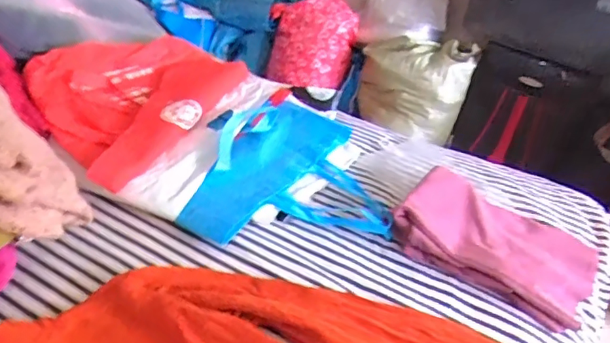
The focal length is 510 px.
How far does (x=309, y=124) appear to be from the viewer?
926 millimetres

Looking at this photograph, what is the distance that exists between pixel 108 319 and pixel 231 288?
0.15m

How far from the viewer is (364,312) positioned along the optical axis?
2.042 ft

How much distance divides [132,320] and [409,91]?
4.386 ft

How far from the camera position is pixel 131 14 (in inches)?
44.65

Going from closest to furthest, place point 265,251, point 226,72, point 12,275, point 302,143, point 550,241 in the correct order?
point 12,275
point 265,251
point 550,241
point 302,143
point 226,72

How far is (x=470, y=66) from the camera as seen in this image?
167.8 cm

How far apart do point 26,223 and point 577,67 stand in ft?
4.99

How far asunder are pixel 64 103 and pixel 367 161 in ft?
1.74

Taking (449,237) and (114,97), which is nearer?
(449,237)

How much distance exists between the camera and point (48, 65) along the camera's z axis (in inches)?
33.27

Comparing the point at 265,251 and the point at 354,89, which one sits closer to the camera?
the point at 265,251

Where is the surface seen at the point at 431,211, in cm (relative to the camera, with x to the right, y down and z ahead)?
(18.9, 5.9, 75.6)

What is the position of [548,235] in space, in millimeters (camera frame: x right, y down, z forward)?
(389, 102, 809)

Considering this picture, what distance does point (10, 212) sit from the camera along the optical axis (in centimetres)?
53.2

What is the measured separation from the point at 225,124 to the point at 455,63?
103.7 centimetres

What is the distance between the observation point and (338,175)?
84.4 cm

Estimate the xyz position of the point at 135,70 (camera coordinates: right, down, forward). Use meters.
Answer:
(-0.329, -0.197, 0.987)

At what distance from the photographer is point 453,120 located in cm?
177.1

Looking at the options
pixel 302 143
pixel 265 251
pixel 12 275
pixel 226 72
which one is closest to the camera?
pixel 12 275

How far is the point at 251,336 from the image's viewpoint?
0.56 meters

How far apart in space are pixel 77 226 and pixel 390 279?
0.44 m

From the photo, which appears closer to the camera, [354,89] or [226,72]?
[226,72]
